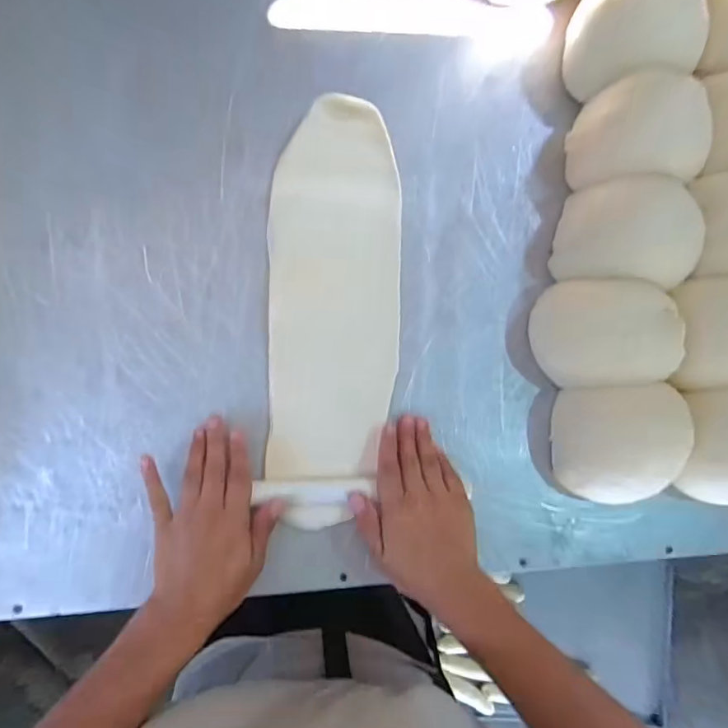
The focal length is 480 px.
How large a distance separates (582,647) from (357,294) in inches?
56.50

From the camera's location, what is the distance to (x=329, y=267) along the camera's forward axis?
0.46 metres

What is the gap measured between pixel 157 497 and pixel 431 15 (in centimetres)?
50.2

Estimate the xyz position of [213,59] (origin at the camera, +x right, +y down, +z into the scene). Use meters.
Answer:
(-0.141, -0.280, 0.457)

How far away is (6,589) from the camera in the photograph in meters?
0.38

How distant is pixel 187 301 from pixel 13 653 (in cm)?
103.4

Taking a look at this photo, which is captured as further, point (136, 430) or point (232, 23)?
point (232, 23)

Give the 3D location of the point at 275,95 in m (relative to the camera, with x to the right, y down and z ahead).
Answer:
(-0.083, -0.245, 0.455)

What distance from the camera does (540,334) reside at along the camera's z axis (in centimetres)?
47.2

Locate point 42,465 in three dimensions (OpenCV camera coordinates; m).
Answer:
(-0.281, 0.089, 0.394)

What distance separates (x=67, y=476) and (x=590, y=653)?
60.08 inches

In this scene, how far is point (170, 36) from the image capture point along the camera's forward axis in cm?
45.5

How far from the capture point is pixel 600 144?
465mm

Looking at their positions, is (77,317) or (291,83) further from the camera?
(291,83)

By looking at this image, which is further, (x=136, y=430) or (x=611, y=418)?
(x=611, y=418)

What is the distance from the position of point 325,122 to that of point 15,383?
1.180ft

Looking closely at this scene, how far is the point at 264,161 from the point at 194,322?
16.2 cm

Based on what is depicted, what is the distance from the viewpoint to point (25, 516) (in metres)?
0.39

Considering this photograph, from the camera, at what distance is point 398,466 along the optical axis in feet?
1.35

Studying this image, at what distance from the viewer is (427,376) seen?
1.510 feet

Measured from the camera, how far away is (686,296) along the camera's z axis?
1.497 feet
